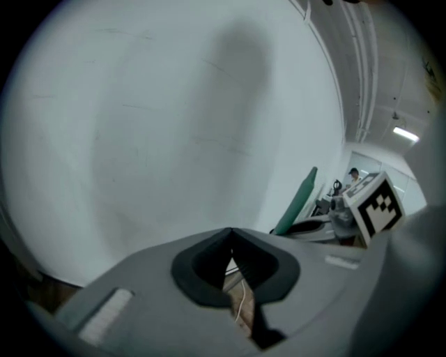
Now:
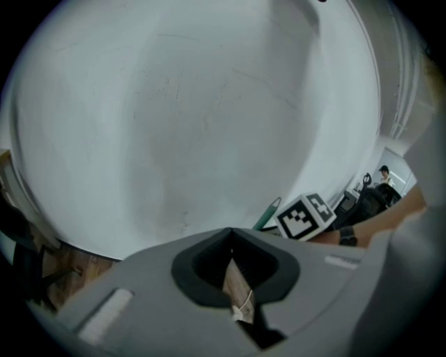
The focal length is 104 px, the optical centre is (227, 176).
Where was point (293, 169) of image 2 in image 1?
[254, 199]
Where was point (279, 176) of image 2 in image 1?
[241, 208]
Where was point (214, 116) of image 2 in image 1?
[178, 176]
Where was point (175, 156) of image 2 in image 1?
[150, 206]
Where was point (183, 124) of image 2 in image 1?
[154, 184]
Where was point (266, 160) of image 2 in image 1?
[226, 199]
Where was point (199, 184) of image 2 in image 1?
[172, 224]
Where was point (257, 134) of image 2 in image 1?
[215, 183]
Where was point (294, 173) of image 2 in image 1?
[255, 202]
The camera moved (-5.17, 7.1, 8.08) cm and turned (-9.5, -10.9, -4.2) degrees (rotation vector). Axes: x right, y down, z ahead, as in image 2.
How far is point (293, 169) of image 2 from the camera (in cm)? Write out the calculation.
Match in image 1: (254, 199)
Lens distortion: too large to triangulate
Depth ≈ 36.7 cm
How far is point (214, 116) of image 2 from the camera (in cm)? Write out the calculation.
Match in image 1: (178, 176)
Lens distortion: too large to triangulate
Depth ≈ 20.1 cm
